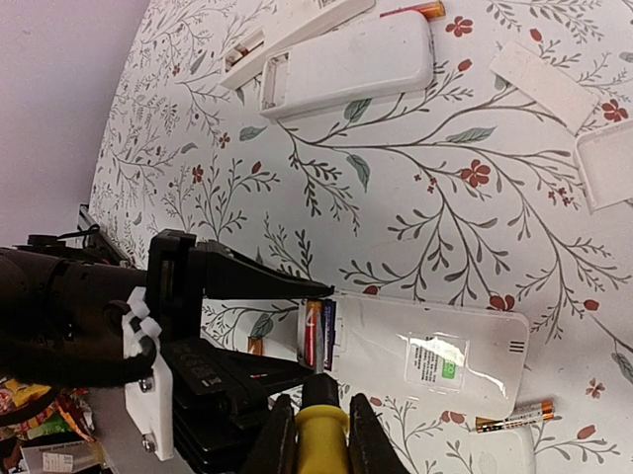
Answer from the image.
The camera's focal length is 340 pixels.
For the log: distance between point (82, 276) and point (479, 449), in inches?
9.3 inches.
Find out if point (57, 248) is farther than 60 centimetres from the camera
Nope.
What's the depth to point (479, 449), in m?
0.151 metres.
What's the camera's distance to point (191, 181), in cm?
31.2 centimetres.
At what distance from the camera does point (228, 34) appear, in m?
0.299 metres.
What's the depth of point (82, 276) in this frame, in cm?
14.4 centimetres.
